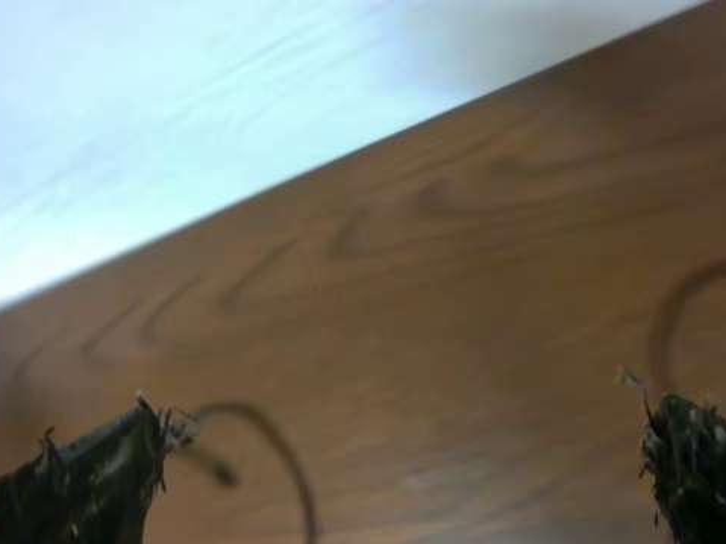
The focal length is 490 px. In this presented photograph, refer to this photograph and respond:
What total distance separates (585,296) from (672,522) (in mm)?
314

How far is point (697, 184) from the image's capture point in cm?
35.7

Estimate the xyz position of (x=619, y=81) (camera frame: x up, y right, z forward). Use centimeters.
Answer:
(16.1, 21.6, 40.0)

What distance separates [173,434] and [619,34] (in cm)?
55.5

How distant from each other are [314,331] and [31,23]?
30.3 cm

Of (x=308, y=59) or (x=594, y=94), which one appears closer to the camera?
(x=308, y=59)

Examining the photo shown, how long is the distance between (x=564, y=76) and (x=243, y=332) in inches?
15.09

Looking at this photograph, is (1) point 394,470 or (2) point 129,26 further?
(1) point 394,470

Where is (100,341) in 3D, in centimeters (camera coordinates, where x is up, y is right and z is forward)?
(-8.0, -29.8, 57.5)

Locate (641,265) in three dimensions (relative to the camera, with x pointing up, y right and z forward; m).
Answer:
(0.005, 0.212, 0.360)

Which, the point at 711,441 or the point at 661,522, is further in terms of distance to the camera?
the point at 661,522

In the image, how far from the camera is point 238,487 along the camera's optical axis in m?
0.46

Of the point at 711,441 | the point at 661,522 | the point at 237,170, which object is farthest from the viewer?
the point at 237,170

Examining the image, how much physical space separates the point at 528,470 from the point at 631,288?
157 millimetres

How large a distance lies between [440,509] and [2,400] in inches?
21.81

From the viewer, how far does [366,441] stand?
0.42 m

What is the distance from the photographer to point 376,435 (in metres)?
0.42

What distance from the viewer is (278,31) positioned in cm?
34.3

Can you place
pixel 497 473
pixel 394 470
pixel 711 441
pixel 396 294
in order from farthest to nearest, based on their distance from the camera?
1. pixel 396 294
2. pixel 394 470
3. pixel 497 473
4. pixel 711 441

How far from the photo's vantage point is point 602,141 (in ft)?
1.29

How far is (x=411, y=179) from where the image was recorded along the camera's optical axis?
0.46 m

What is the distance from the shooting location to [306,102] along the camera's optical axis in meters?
0.41

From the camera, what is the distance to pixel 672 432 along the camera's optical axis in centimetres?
8.3
